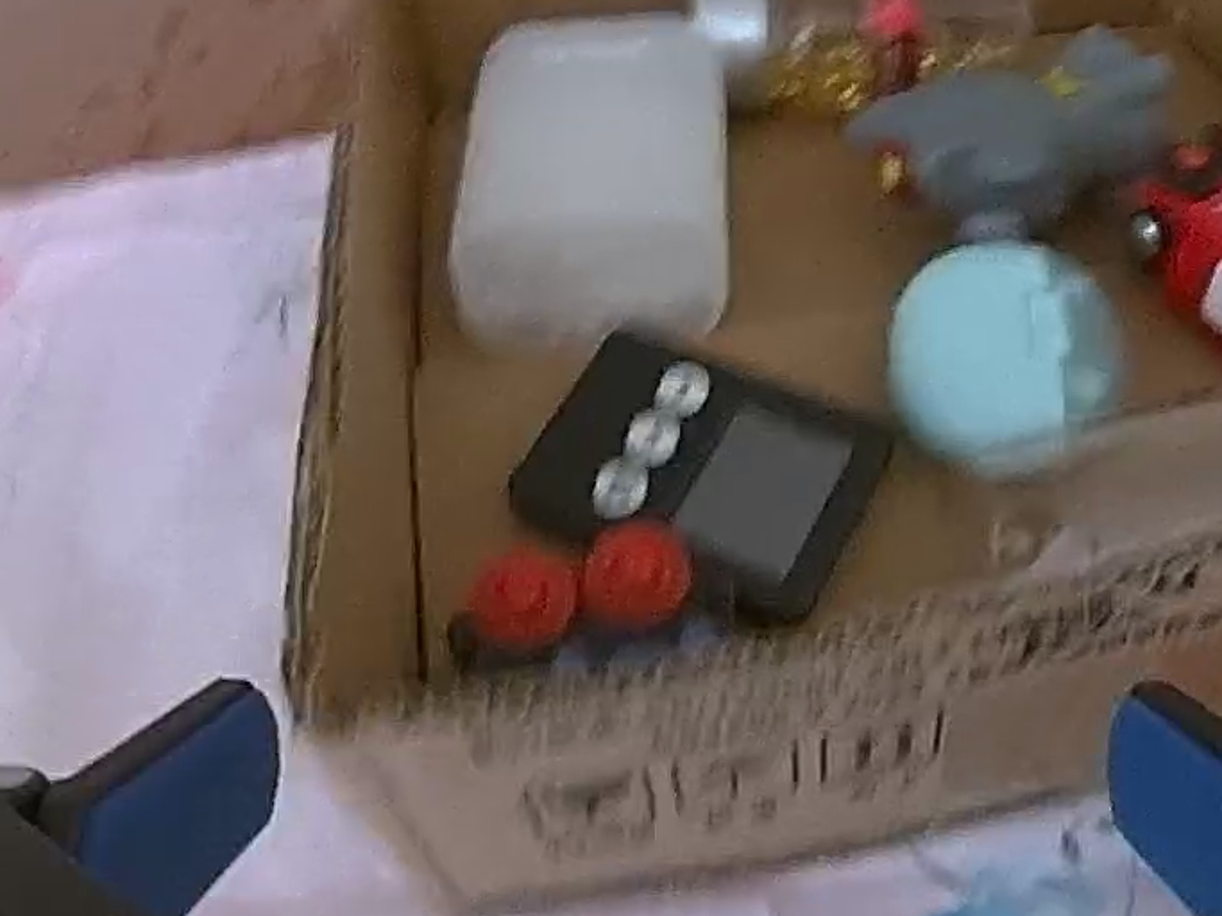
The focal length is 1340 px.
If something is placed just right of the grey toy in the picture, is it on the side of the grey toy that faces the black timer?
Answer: no
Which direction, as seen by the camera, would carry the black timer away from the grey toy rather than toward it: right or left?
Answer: left
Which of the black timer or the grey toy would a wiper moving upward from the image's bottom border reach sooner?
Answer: the black timer
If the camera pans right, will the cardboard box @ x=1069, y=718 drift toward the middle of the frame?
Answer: yes
